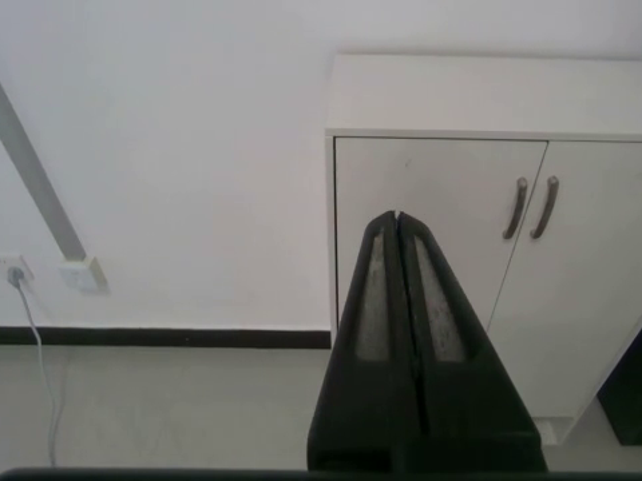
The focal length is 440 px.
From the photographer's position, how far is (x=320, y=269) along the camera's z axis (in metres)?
1.051

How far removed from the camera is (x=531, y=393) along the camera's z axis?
2.819 ft

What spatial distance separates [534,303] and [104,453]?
1.009 meters

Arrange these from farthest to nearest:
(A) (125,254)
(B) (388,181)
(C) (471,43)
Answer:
(A) (125,254), (C) (471,43), (B) (388,181)

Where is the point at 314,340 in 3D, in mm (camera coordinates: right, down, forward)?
(-15, 272, 1204)

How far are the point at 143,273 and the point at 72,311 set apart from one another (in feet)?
0.861

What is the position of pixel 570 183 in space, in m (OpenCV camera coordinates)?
(0.322, -0.074, 0.543)

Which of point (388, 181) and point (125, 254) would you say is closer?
point (388, 181)

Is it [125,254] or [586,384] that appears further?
[125,254]

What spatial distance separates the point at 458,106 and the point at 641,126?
0.224 metres

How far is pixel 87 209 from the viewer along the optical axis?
98.0 cm

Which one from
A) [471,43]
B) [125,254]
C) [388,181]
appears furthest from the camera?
[125,254]

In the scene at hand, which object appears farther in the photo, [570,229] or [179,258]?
[179,258]

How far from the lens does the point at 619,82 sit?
0.624 meters

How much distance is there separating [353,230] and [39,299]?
0.963 meters

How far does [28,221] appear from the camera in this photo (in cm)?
101.2

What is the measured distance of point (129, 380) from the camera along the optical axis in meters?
1.191

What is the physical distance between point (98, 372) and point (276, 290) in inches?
21.06

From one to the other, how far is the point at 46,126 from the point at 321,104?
0.517m

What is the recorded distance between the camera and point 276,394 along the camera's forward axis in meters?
1.137

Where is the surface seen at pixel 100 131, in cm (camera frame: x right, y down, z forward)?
(-40.9, -20.3, 86.5)

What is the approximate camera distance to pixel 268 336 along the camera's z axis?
1.203 meters

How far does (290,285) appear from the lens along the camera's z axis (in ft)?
3.584
